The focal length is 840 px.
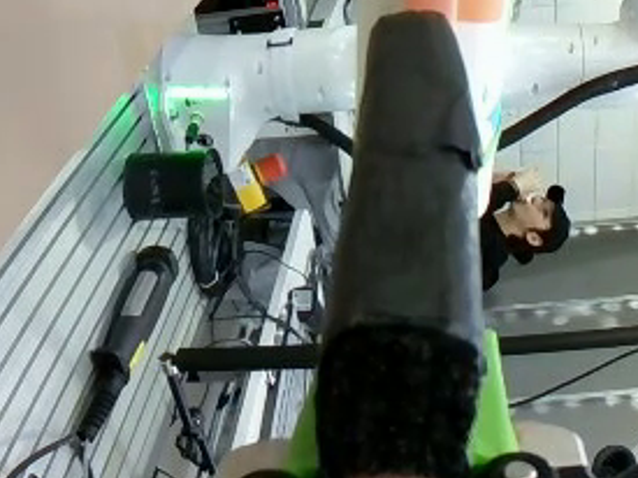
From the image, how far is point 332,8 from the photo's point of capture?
100.76 inches

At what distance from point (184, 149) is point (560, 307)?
382.9 cm

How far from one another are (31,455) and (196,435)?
21.5 cm

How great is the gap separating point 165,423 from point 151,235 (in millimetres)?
229

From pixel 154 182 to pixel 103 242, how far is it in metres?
0.12

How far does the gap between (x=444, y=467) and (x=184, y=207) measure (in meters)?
0.90

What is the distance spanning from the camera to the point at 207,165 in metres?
1.00

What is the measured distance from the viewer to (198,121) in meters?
1.07

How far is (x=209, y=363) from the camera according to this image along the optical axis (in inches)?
30.97

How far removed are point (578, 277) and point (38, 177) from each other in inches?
177.65

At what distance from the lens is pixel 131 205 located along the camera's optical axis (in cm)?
96.1

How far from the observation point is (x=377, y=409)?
0.10 metres

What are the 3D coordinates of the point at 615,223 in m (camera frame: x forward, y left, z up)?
(4.842, -1.792, 0.075)

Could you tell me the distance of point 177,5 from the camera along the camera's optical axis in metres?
0.72

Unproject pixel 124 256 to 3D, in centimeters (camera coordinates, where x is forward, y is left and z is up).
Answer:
(93.6, 22.2, -2.1)

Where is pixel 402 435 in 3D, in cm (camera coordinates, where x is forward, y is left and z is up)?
(9.6, -1.0, -2.3)

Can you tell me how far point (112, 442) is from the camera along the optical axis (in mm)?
846

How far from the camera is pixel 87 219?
0.84 metres
